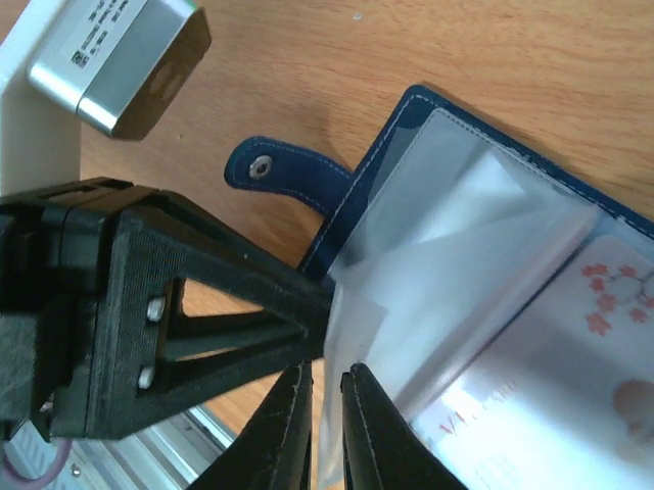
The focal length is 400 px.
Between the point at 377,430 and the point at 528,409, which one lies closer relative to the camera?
the point at 377,430

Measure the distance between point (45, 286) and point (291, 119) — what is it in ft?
0.380

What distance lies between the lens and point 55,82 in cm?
9.8

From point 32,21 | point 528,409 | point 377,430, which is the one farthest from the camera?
point 528,409

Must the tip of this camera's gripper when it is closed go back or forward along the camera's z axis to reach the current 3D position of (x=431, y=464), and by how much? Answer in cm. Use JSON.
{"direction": "back", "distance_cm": 4.2}

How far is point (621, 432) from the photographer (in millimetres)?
106

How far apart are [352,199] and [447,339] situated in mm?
62

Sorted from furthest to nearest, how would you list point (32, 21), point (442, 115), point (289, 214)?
1. point (289, 214)
2. point (442, 115)
3. point (32, 21)

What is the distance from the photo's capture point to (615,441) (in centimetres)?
10.6

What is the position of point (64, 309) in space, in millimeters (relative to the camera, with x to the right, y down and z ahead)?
(-64, 17, 99)

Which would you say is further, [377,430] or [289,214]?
[289,214]

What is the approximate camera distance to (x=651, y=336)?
0.345 feet

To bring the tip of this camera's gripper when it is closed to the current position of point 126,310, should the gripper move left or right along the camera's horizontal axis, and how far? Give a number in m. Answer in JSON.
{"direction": "left", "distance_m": 0.053}

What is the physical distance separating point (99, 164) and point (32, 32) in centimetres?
18.1

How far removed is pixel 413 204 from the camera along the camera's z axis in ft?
0.468

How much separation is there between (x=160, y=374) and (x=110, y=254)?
0.138 ft

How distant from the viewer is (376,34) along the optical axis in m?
0.154

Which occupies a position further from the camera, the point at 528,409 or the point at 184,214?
the point at 184,214

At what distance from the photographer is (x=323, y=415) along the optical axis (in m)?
0.158

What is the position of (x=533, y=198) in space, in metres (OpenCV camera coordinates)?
(0.064, -0.013, 0.122)

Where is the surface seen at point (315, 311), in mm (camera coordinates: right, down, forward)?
(-3, 23, 135)

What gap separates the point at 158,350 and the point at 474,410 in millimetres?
98

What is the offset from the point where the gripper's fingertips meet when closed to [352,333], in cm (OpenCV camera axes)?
(0.9, -0.1, 4.9)

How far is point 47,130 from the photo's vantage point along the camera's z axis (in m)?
0.111

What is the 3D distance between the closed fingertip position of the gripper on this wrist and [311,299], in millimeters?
42

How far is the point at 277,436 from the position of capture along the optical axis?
6.1 centimetres

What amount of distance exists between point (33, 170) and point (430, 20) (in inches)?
5.39
